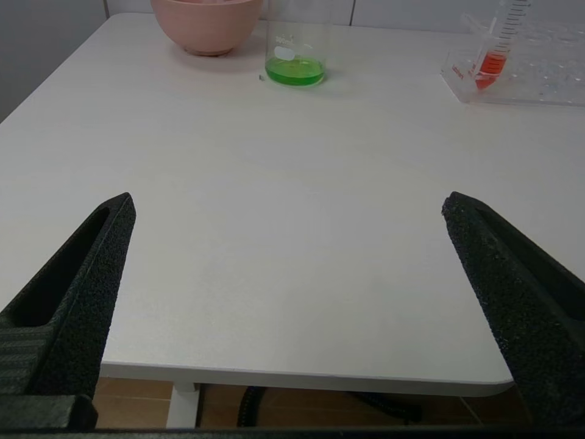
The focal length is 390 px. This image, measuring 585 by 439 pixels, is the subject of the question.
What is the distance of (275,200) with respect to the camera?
32.2 centimetres

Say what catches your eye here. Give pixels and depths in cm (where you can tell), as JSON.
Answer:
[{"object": "red-liquid tube", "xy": [496, 45], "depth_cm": 45.1}, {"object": "beaker", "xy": [297, 42]}, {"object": "pink bowl", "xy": [207, 25], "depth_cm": 46.5}]

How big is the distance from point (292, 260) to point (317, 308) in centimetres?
4.2

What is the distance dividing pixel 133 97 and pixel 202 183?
169mm

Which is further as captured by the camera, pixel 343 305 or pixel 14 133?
pixel 14 133

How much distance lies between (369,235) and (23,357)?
262mm

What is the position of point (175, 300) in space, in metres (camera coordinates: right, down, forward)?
(-0.075, 0.052, 0.245)

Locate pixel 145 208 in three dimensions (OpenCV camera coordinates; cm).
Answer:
(-11.5, -0.9, 30.0)

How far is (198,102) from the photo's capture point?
42.3 centimetres

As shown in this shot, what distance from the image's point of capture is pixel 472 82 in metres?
0.482

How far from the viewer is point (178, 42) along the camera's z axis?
501 mm

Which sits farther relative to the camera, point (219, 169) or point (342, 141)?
point (342, 141)

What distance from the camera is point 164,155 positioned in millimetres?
350

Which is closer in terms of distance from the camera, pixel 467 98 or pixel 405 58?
pixel 467 98

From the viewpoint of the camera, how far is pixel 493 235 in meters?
0.103

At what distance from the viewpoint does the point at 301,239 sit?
0.963 feet

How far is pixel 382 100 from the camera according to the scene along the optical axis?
462mm

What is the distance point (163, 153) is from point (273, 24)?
21.8 cm
